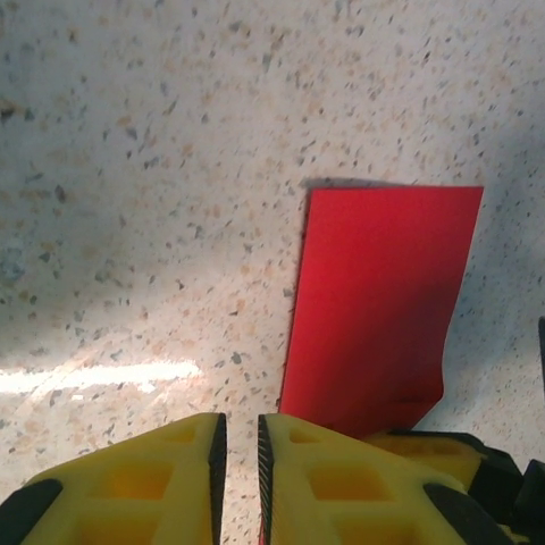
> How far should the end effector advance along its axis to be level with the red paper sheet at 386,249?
8.1 cm in the pointing direction.
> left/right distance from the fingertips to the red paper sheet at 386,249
I'd say 5.2 cm to the right.
